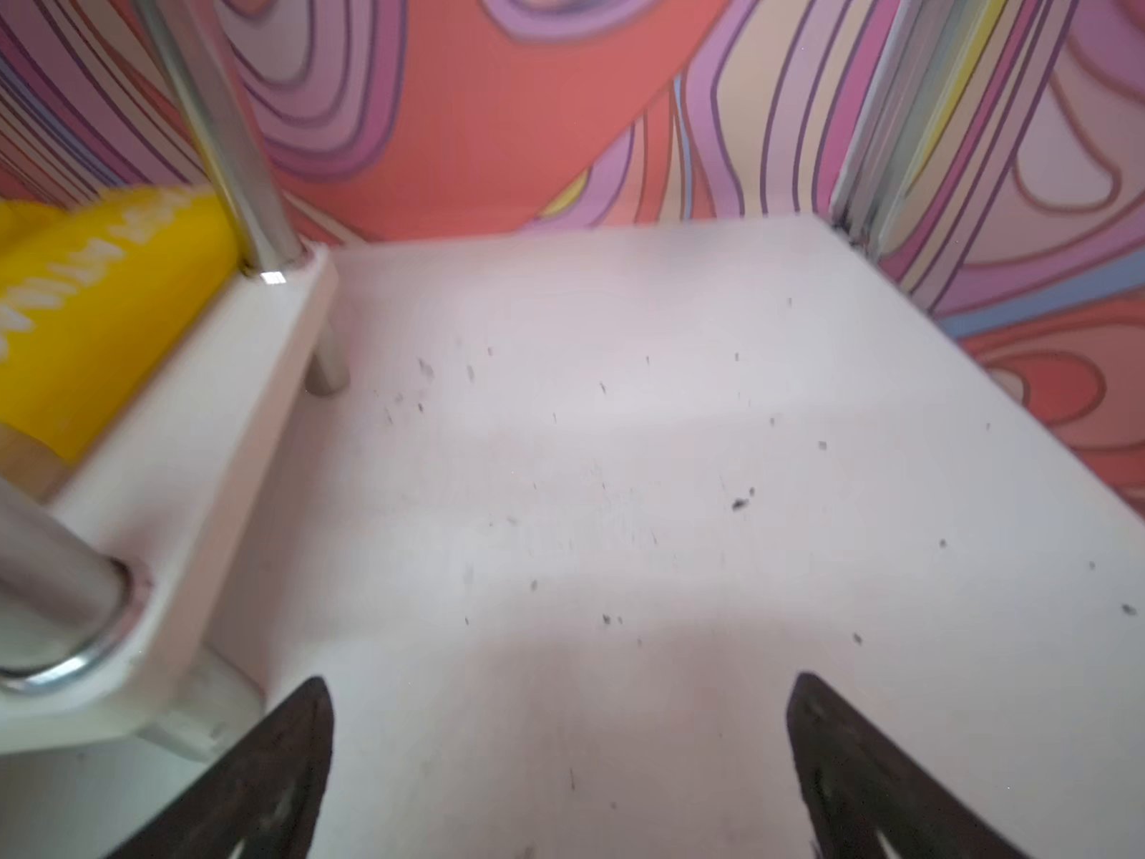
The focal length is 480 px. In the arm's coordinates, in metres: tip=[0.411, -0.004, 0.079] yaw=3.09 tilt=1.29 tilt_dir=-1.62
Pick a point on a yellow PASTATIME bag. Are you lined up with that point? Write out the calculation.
Yellow PASTATIME bag: pixel (23, 356)
Where the gripper would land if it went straight down: (555, 792)
Offset right in the picture ≈ -0.147 m
Offset up in the picture ≈ 0.081 m
Picture right, in the arm's axes = (cos(yaw), sin(yaw)) = (cos(3.09), sin(3.09)) = (-0.999, 0.052)
Picture up, in the arm's axes = (-sin(yaw), cos(yaw)) = (-0.052, -0.999)
Move = offset right · picture right + offset up · picture up = -0.147 · (-0.999, 0.052) + 0.081 · (-0.052, -0.999) = (0.143, -0.089) m
Target = tip + move = (0.411, -0.004) + (0.143, -0.089) = (0.554, -0.093) m
Length of the move = √(0.143² + (-0.089)²) = 0.168 m
Lined up (within 0.02 m)? 0.168 ≥ 0.02, so no
